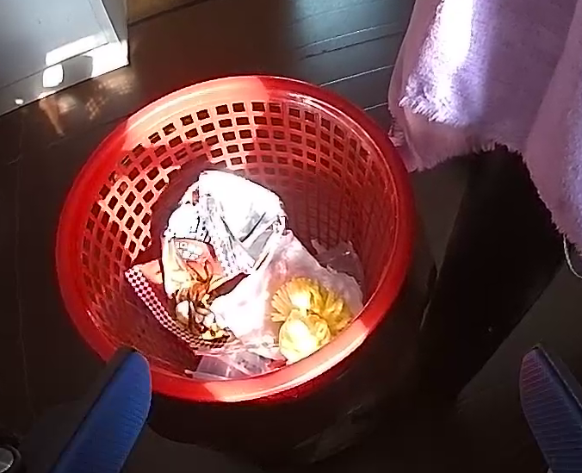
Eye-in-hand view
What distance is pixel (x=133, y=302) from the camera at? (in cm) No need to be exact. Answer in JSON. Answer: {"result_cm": 34}
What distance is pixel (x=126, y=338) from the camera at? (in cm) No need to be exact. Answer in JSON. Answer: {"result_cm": 28}
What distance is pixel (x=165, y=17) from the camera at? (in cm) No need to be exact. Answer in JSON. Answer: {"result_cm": 129}
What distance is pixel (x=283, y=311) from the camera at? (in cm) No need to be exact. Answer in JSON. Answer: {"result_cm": 30}
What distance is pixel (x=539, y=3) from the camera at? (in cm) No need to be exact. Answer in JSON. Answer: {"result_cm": 14}
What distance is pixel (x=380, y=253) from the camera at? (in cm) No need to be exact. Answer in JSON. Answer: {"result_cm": 31}
